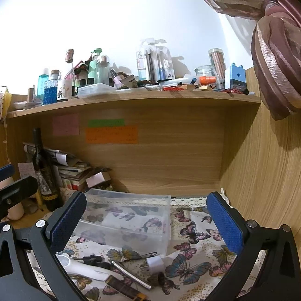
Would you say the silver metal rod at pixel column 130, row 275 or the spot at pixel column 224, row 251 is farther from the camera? The spot at pixel column 224, row 251
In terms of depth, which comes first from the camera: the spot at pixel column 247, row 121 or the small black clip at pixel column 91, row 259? The small black clip at pixel column 91, row 259
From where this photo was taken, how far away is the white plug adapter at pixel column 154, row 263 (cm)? 21.0 cm
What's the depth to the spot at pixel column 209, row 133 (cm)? 48.0 cm
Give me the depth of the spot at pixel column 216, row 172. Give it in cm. 50.8 cm
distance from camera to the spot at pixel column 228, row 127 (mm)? 432 mm
